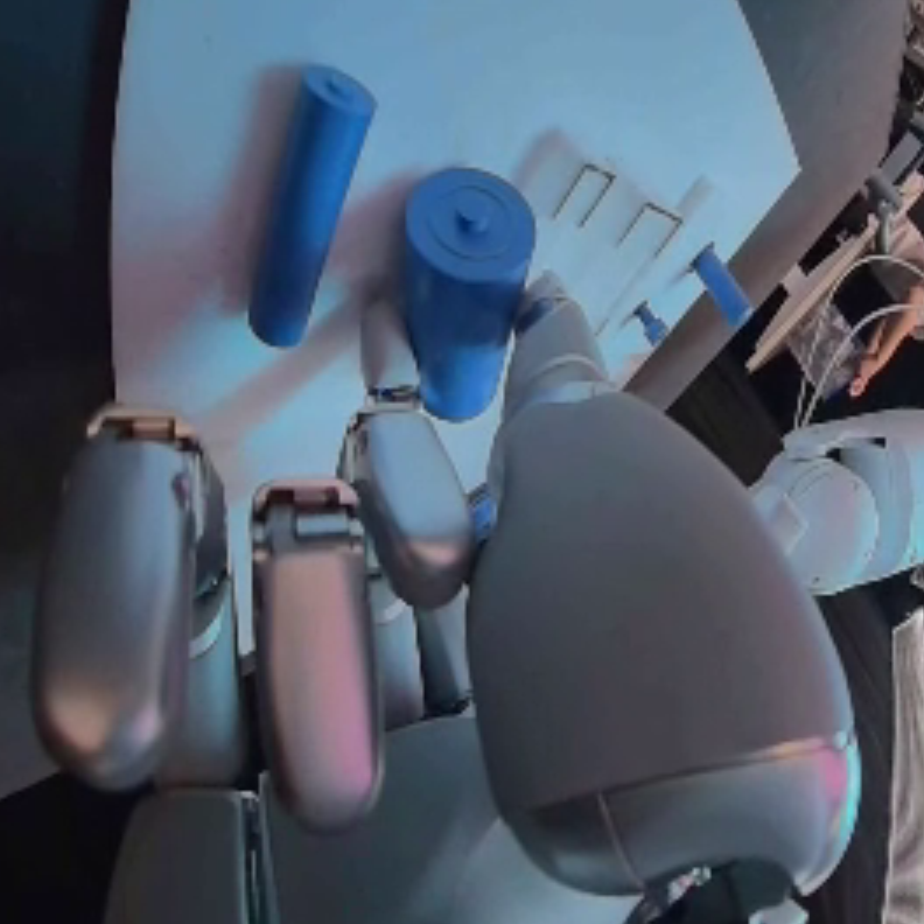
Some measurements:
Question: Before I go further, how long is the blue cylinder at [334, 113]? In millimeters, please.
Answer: Roughly 49 mm.

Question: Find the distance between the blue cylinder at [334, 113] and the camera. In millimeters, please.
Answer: Roughly 70 mm.

